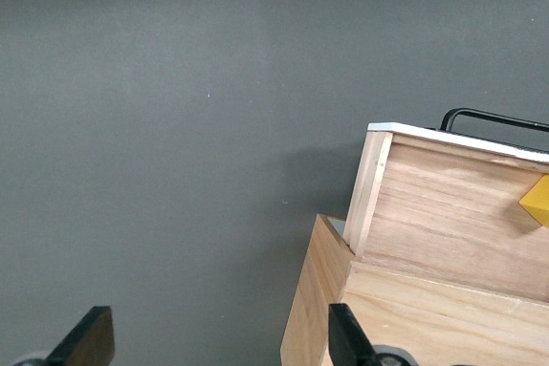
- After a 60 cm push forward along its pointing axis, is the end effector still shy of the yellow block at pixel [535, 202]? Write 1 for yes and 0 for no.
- 0
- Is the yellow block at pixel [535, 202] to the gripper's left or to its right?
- Right, judging by the image.
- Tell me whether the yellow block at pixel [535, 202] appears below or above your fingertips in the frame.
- The yellow block at pixel [535, 202] appears above the fingertips in the frame.
